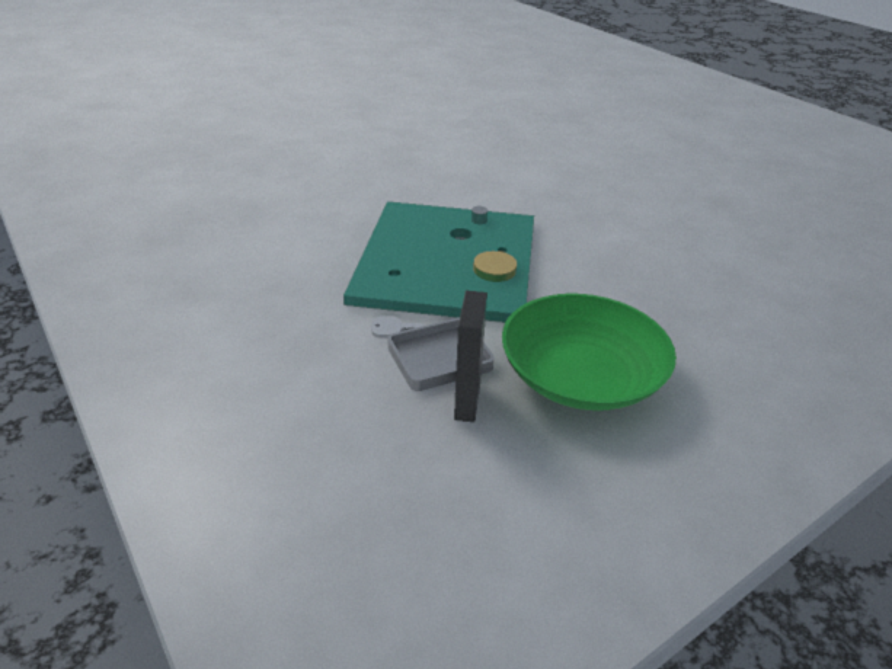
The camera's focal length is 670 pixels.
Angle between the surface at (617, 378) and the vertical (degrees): 90
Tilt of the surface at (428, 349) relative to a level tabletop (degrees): 0
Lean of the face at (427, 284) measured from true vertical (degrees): 90
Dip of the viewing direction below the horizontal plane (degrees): 38
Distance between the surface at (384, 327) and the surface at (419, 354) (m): 0.04
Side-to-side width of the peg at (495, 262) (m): 0.04
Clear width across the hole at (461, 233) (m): 0.02
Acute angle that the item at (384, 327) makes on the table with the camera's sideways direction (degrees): 2
